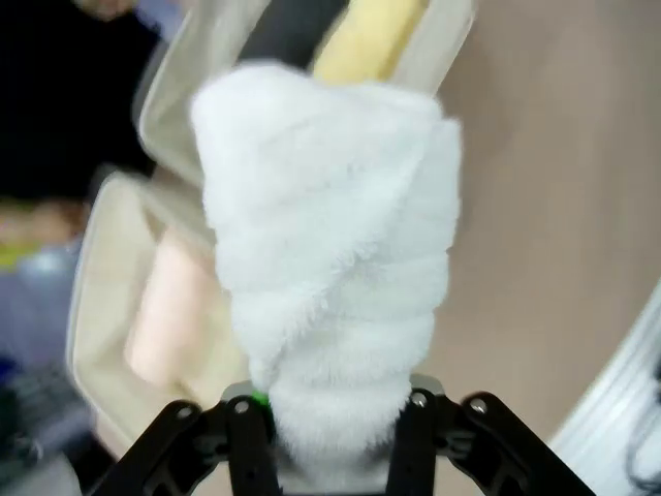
(1) Need depth of the white towel at column 331, row 270 from the camera.
Solution: Maybe 87 millimetres.
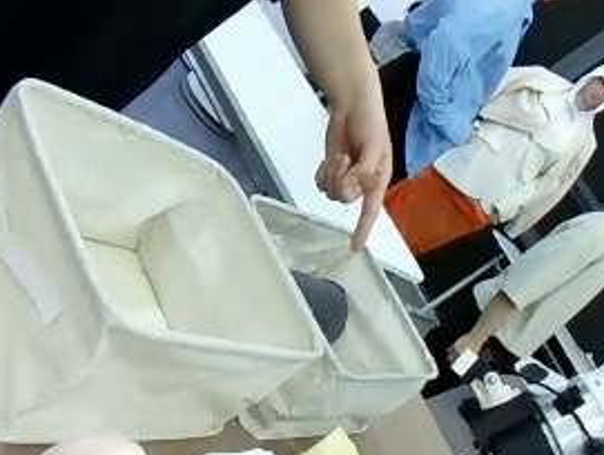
(2) Need depth of the point at column 509, row 137 from the camera.
Solution: Maybe 2921 millimetres.
